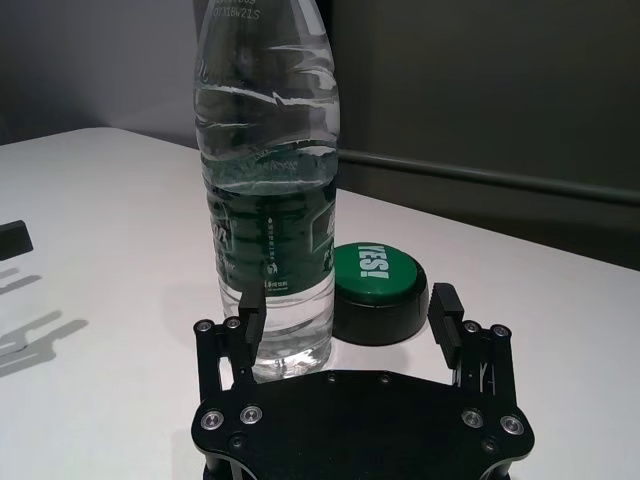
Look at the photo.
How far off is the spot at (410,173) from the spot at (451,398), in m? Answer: 0.702 m
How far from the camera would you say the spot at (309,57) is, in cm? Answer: 15.9 cm
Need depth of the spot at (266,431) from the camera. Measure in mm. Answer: 98 mm
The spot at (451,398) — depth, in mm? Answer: 107 mm
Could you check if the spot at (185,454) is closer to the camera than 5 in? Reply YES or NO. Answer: NO
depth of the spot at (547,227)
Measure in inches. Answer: 30.3 in
